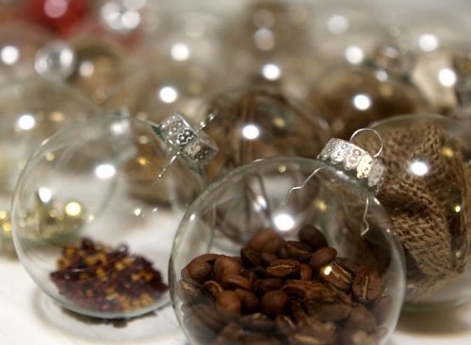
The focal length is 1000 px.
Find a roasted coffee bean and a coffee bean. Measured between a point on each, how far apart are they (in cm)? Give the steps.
Roasted coffee bean: pixel (329, 310), depth ≈ 26.7 cm
Coffee bean: pixel (336, 276), depth ≈ 27.5 cm
Gap across the image ≈ 0.9 cm
Depth gap = 27.5 - 26.7 = 0.8 cm
Total distance = √(gap across the image² + depth gap²) = √(0.9² + 0.8²) = 1.2 cm
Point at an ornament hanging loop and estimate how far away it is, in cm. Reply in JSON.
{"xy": [372, 131], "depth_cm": 30.2}
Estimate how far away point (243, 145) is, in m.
0.333
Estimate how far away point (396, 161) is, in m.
0.300
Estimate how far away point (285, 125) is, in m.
0.344
